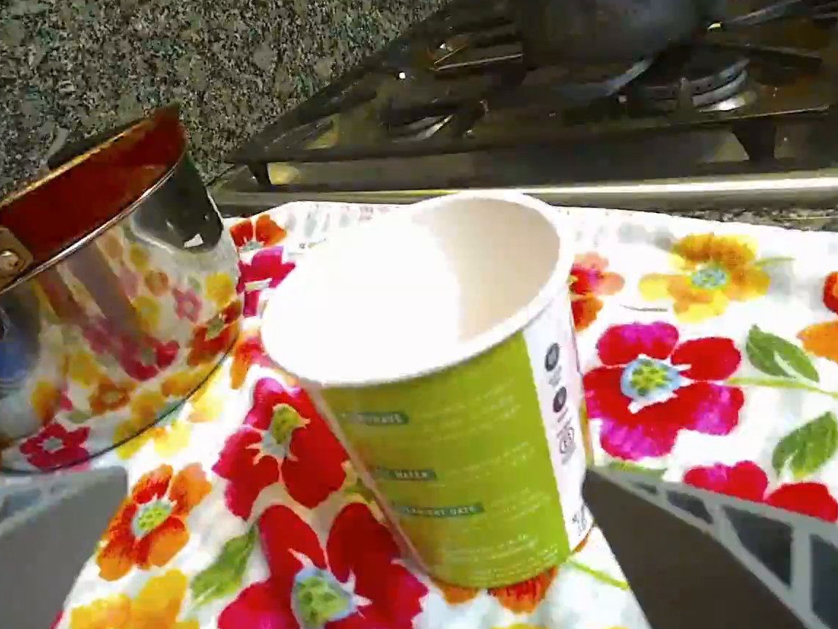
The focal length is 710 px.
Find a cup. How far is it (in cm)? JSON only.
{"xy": [427, 326], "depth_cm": 22.7}
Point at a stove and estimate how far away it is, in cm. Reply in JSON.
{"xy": [790, 105], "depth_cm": 32.7}
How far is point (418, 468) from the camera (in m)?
0.18
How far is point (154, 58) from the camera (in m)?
0.64
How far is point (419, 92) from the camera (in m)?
0.60
